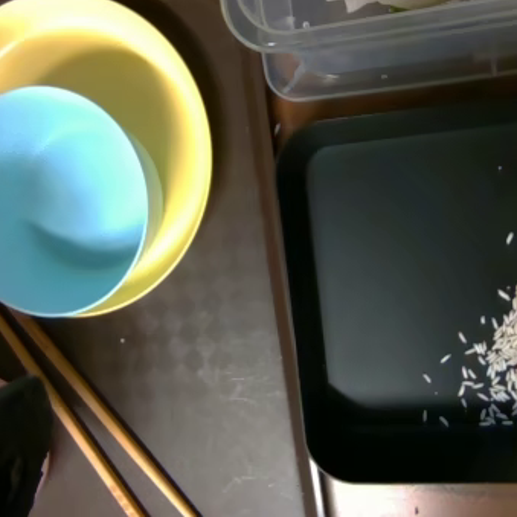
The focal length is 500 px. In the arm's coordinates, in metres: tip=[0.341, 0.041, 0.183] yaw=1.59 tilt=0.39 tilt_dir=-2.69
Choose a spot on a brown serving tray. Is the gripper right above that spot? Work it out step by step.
Brown serving tray: at (182, 356)
Going straight down, the gripper lands at: (346, 275)
Offset right in the image ≈ -0.100 m
Offset up in the image ≈ -0.053 m
Image right, in the arm's axes = (cos(yaw), sin(yaw)) = (cos(1.59), sin(1.59)) = (-0.019, 1.000)
Image up, in the arm's axes = (-sin(yaw), cos(yaw)) = (-1.000, -0.019)
Move = offset right * image right + offset up * image up = -0.100 * (-0.019, 1.000) + (-0.053) * (-1.000, -0.019) = (0.055, -0.099) m
Goal = tip + move = (0.341, 0.041) + (0.055, -0.099) = (0.396, -0.058) m
Length of the move = sqrt(0.055^2 + (-0.099)^2) = 0.113 m
Lined up (within 0.02 m)? 0.113 >= 0.02, so no
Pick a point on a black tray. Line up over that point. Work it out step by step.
Black tray: at (409, 186)
Going straight down, the gripper lands at: (346, 275)
Offset right in the image ≈ 0.034 m
Offset up in the image ≈ 0.050 m
Image right, in the arm's axes = (cos(yaw), sin(yaw)) = (cos(1.59), sin(1.59)) = (-0.019, 1.000)
Image up, in the arm's axes = (-sin(yaw), cos(yaw)) = (-1.000, -0.019)
Move = offset right * image right + offset up * image up = 0.034 * (-0.019, 1.000) + 0.050 * (-1.000, -0.019) = (-0.051, 0.033) m
Goal = tip + move = (0.341, 0.041) + (-0.051, 0.033) = (0.290, 0.074) m
Length of the move = sqrt((-0.051)^2 + 0.033^2) = 0.061 m
Lined up before the move (within 0.02 m)? 0.061 >= 0.02, so no
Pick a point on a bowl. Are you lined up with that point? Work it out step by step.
Bowl: at (43, 180)
Going straight down, the gripper lands at: (346, 275)
Offset right in the image ≈ -0.186 m
Offset up in the image ≈ 0.055 m
Image right, in the arm's axes = (cos(yaw), sin(yaw)) = (cos(1.59), sin(1.59)) = (-0.019, 1.000)
Image up, in the arm's axes = (-sin(yaw), cos(yaw)) = (-1.000, -0.019)
Move = offset right * image right + offset up * image up = -0.186 * (-0.019, 1.000) + 0.055 * (-1.000, -0.019) = (-0.051, -0.187) m
Goal = tip + move = (0.341, 0.041) + (-0.051, -0.187) = (0.290, -0.146) m
Length of the move = sqrt((-0.051)^2 + (-0.187)^2) = 0.194 m
Lined up (within 0.02 m)? 0.194 >= 0.02, so no
